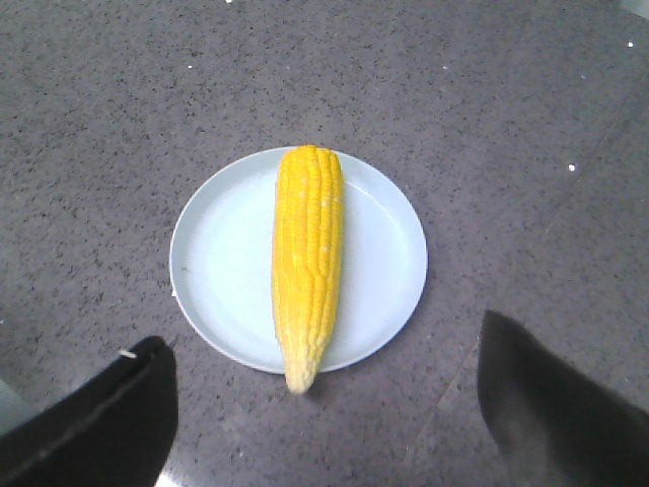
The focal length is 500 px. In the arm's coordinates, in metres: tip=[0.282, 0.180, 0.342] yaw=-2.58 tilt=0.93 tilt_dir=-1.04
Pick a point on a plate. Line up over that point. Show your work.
Plate: at (221, 240)
Where the gripper would land: (322, 482)
Offset right in the image ≈ -0.073 m
Offset up in the image ≈ 0.162 m
Image right, in the arm's axes = (cos(yaw), sin(yaw)) = (cos(-2.58), sin(-2.58)) = (-0.846, -0.533)
Image up, in the arm's axes = (-sin(yaw), cos(yaw)) = (0.533, -0.846)
Move = offset right × image right + offset up × image up = -0.073 × (-0.846, -0.533) + 0.162 × (0.533, -0.846) = (0.148, -0.098) m
Target = tip + move = (0.282, 0.180) + (0.148, -0.098) = (0.430, 0.082) m
Distance to move = √(0.148² + (-0.098)²) = 0.178 m
Lined up to begin with (within 0.02 m)? 0.178 ≥ 0.02, so no
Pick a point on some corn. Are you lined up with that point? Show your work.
Corn: at (307, 237)
Where the gripper would land: (322, 482)
Offset right in the image ≈ -0.007 m
Offset up in the image ≈ 0.137 m
Image right, in the arm's axes = (cos(yaw), sin(yaw)) = (cos(-2.58), sin(-2.58)) = (-0.846, -0.533)
Image up, in the arm's axes = (-sin(yaw), cos(yaw)) = (0.533, -0.846)
Move = offset right × image right + offset up × image up = -0.007 × (-0.846, -0.533) + 0.137 × (0.533, -0.846) = (0.079, -0.112) m
Target = tip + move = (0.282, 0.180) + (0.079, -0.112) = (0.361, 0.068) m
Distance to move = √(0.079² + (-0.112)²) = 0.137 m
Lined up (within 0.02 m)? 0.137 ≥ 0.02, so no
